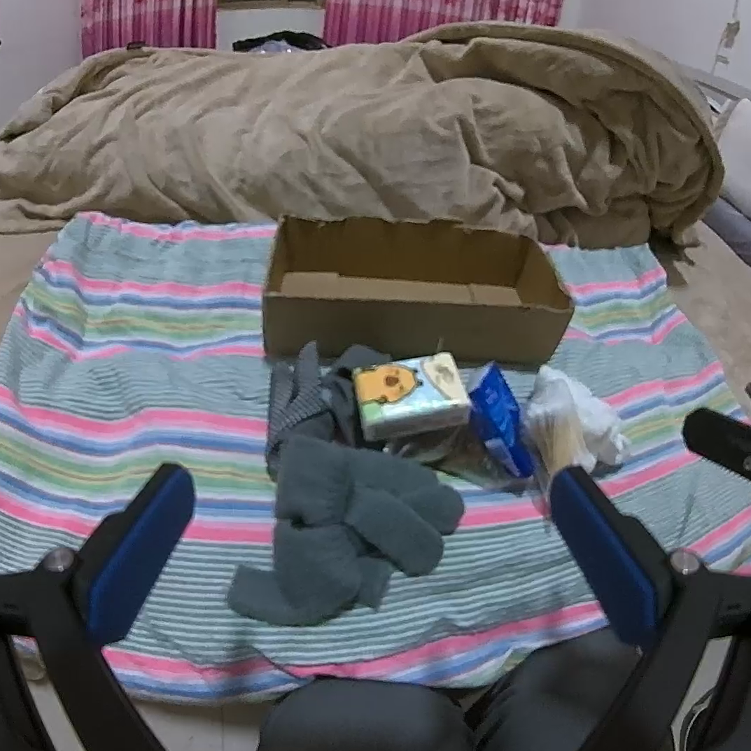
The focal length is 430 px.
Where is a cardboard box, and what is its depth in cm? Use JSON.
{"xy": [327, 274], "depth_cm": 43.0}
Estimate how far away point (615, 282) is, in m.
0.501
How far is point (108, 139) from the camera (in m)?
0.468
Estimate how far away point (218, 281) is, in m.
0.419
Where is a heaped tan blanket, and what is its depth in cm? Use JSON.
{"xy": [552, 135], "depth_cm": 47.9}
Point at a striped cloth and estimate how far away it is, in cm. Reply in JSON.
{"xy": [128, 362], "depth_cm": 32.2}
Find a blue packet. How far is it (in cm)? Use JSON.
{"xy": [494, 420], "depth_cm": 25.8}
